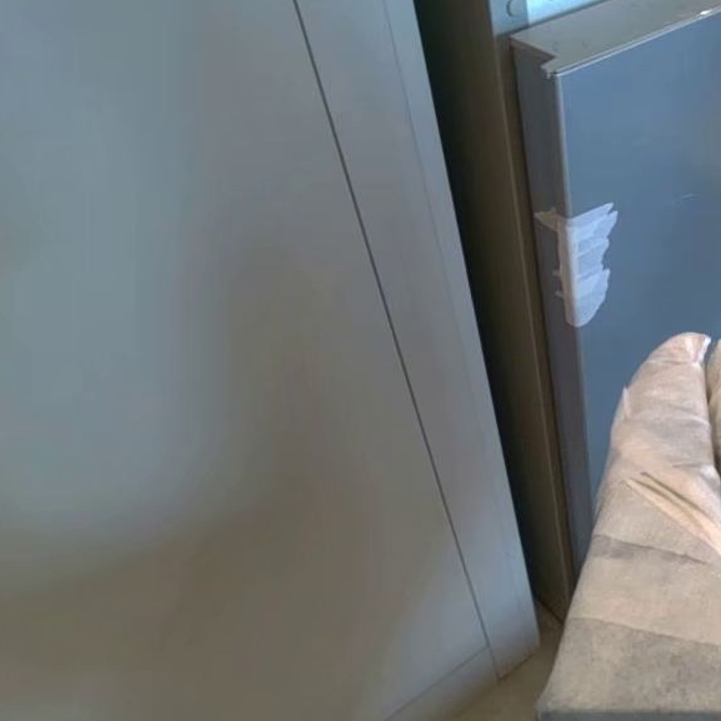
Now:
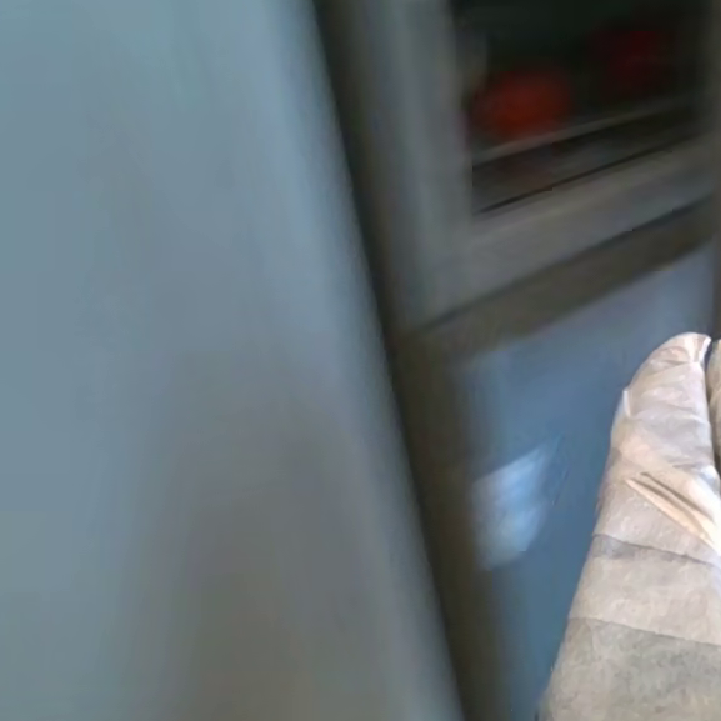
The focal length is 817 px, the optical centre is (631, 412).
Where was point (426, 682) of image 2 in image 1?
[491, 459]
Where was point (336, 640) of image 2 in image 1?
[396, 403]
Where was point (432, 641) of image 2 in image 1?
[498, 417]
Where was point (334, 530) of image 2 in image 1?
[389, 279]
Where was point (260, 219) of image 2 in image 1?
out of view
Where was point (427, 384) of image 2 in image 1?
[491, 108]
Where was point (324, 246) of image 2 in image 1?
out of view
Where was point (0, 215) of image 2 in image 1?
out of view
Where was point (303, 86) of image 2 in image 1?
out of view
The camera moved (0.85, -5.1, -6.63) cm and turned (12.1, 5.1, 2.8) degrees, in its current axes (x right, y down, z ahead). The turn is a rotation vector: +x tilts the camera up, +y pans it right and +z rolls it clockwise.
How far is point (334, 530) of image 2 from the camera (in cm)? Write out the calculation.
Match in image 1: (389, 279)
Lens distortion: small
Without the rotation = (389, 279) rotated by (-12.1, -5.1, -2.8) degrees = (308, 465)
Parallax in y = 465 - 530 = -65 px
Pixels from centre = 465 - 412 = 53 px
Depth = (focal length * move down - pixels from centre * move ahead) / parallax = (817 * (-5.1) - 53 * (-6.63)) / (-65) = (-4166.7 - (-351.39)) / (-65) = -3815.31 / (-65) = 58.7 cm
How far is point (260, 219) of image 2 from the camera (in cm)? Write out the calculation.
Match in image 1: out of view, so can't triangulate
Depth by eye ~ 44.9 cm
